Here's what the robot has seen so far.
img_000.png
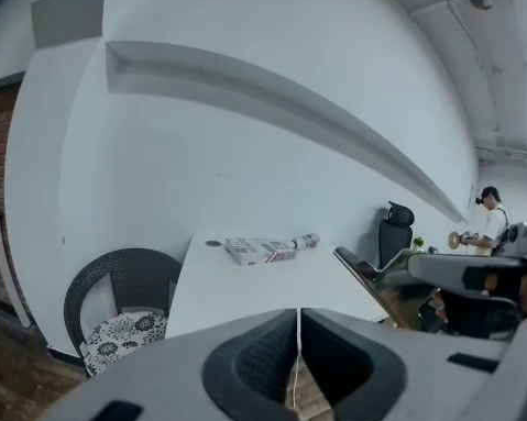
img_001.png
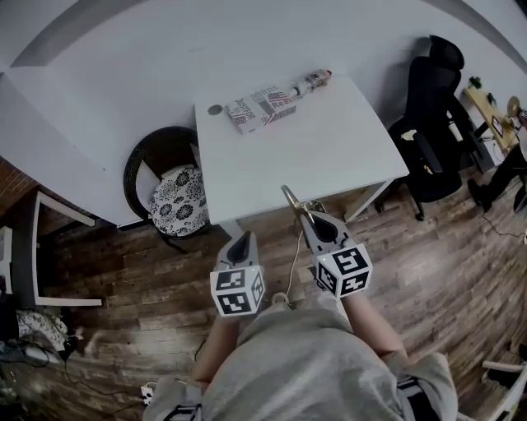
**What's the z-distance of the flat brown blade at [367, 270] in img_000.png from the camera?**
167 millimetres

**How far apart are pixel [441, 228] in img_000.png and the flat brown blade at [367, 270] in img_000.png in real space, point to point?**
2997 millimetres

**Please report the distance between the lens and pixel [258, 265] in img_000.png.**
579 millimetres

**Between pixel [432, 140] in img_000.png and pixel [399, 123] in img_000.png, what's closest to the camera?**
pixel [399, 123] in img_000.png

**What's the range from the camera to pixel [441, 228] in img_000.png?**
1663 millimetres

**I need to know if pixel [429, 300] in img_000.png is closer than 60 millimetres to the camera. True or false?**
false

